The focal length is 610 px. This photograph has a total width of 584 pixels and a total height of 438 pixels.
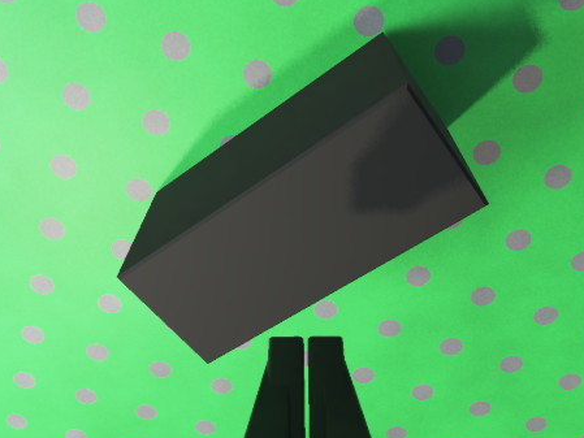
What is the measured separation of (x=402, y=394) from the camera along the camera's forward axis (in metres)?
0.220

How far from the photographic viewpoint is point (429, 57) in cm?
15.9

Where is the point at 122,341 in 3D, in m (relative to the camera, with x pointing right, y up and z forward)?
(-0.059, -0.042, 0.210)

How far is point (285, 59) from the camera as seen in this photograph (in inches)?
6.28

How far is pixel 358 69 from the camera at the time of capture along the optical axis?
0.471 feet

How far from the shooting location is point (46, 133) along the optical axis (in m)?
0.172

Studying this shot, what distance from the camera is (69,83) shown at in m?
0.164

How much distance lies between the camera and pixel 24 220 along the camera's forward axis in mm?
186

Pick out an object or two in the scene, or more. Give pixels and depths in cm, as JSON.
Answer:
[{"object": "box", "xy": [301, 204], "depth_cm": 13.0}]

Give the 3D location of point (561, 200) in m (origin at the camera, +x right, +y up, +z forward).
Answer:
(0.079, 0.005, 0.179)

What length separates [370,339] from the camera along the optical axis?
0.207m

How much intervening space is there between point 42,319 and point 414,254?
126 mm
